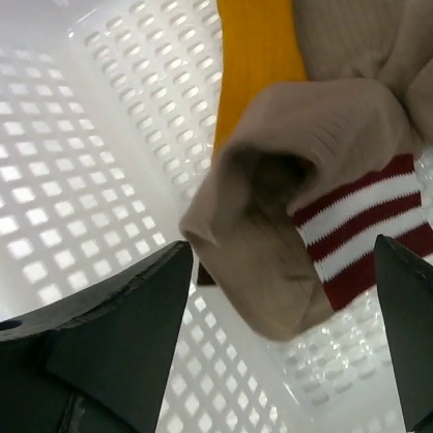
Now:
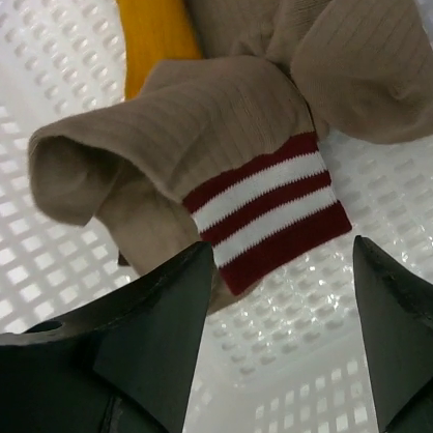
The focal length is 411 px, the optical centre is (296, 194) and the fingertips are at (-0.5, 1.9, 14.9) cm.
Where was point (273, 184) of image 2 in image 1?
[377, 201]
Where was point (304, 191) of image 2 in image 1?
[399, 210]
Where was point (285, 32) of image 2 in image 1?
[400, 59]
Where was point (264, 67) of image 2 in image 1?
[379, 89]
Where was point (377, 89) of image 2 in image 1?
out of view
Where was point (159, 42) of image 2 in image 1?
[268, 64]
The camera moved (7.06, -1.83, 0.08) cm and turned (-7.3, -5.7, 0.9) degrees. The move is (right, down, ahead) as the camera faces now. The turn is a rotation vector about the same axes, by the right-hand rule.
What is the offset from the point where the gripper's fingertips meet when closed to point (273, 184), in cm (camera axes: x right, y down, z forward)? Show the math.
Match in image 1: (377, 201)
Lens distortion: small
With the camera's turn undone = (377, 201) rotated by (7.3, 5.7, -0.9) degrees = (421, 146)
Disparity in x = 421 - 273 = 148 px
Pixels from centre = 421 - 296 = 125 px
Depth = (focal length * move right - pixels from centre * move ahead) / disparity = (411 * 7.06 - 125 * 0.08) / 148 = (2901.66 - 10) / 148 = 2891.66 / 148 = 19.5 cm
Right of the camera = (x - centre x) * depth / focal length = (273 - 296) * 19.5 / 411 = -1.1 cm
Down from the camera = (y - centre y) * depth / focal length = (184 - 194) * 19.5 / 411 = -0.5 cm
From the fingertips = (right, down, depth) - fingertips = (-1.1, -0.5, 19.5) - (-0.5, 1.9, 14.9) = (-0.6, -2.4, 4.6) cm
Between the fingers? no
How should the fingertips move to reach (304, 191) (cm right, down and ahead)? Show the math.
Match in image 1: (399, 210)
Lens distortion: small
With the camera's turn undone = (399, 210) rotated by (7.3, 5.7, -0.9) degrees = (444, 155)
Disparity in x = 444 - 304 = 140 px
Pixels from centre = 444 - 296 = 148 px
Depth = (focal length * move right - pixels from centre * move ahead) / disparity = (411 * 7.06 - 148 * 0.08) / 140 = (2901.66 - 11.84) / 140 = 2889.82 / 140 = 20.6 cm
Right of the camera = (x - centre x) * depth / focal length = (304 - 296) * 20.6 / 411 = 0.4 cm
Down from the camera = (y - centre y) * depth / focal length = (191 - 194) * 20.6 / 411 = -0.2 cm
From the fingertips = (right, down, depth) - fingertips = (0.4, -0.2, 20.6) - (-0.5, 1.9, 14.9) = (0.9, -2.1, 5.7) cm
Between the fingers? no
